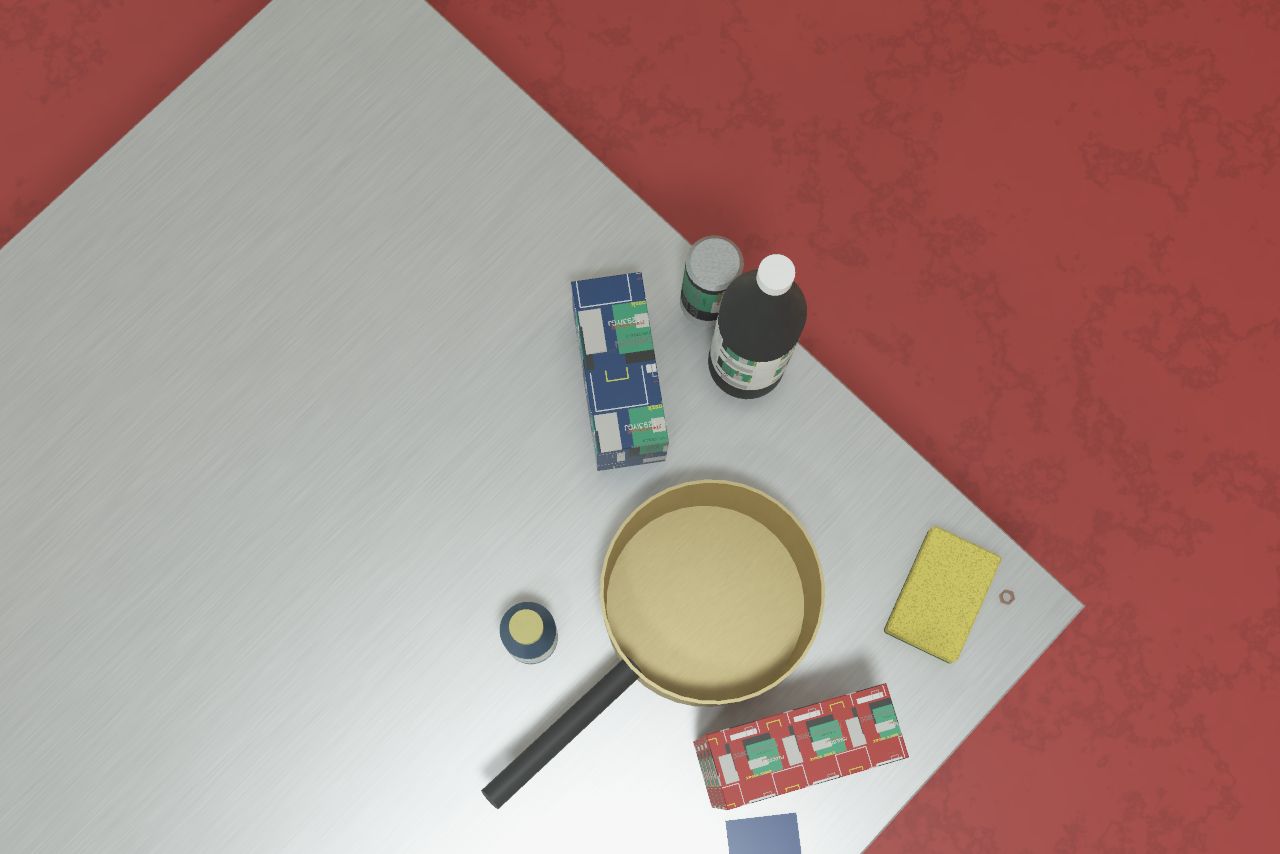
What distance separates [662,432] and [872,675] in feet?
1.012

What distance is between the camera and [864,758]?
141.8cm

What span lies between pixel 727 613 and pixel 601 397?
24.1 cm

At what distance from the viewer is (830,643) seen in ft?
5.401

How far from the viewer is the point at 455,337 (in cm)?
170.0

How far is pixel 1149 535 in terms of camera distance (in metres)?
2.445

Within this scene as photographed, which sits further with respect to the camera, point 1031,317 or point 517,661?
point 1031,317

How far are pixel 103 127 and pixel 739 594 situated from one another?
1.383 m

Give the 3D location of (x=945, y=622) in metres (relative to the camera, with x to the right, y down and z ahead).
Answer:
(0.286, 0.183, 1.626)

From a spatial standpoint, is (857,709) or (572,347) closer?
(857,709)

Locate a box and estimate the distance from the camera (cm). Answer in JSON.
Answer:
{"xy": [619, 371], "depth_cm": 160.1}

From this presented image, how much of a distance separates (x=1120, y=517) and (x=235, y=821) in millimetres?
1371

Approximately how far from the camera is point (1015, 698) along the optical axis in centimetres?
239.4

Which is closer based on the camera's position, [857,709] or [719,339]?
[857,709]

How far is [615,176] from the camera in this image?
1737 millimetres

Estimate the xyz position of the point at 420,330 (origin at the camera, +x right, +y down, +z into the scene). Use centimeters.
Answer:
(-21.5, -9.5, 170.0)

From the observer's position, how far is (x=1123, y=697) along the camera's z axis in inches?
94.40

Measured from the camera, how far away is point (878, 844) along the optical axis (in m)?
2.350
